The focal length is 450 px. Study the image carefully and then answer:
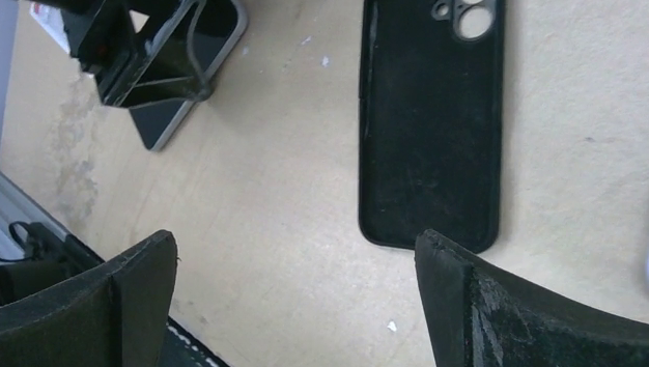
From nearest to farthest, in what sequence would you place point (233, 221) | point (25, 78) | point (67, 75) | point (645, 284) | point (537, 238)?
1. point (645, 284)
2. point (537, 238)
3. point (233, 221)
4. point (67, 75)
5. point (25, 78)

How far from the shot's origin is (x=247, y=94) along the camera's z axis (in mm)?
321

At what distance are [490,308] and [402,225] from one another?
6.30 inches

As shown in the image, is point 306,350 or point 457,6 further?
point 306,350

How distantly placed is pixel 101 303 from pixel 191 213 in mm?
271

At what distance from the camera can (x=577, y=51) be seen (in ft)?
0.68

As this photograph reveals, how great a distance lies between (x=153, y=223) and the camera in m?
0.38

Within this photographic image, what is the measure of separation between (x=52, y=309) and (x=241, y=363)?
267 millimetres

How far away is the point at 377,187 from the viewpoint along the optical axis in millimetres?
260

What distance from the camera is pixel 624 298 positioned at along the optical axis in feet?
0.65

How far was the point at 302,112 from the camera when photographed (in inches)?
11.55

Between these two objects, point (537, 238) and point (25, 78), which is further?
point (25, 78)

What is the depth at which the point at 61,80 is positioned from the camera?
47.5 centimetres

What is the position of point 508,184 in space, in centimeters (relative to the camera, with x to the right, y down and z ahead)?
(8.9, 0.0, 22.4)

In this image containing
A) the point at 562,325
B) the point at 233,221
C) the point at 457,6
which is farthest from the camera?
the point at 233,221

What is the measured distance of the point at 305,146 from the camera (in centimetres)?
29.2

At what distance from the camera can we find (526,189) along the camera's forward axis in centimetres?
21.9

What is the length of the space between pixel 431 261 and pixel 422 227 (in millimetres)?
115

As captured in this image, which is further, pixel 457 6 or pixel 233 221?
pixel 233 221

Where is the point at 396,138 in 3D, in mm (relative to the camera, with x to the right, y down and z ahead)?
(40, -25, 253)

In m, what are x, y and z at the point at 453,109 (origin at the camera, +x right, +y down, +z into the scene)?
(0.066, -0.038, 0.236)

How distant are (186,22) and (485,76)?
0.525ft

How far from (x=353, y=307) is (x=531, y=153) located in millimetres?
131
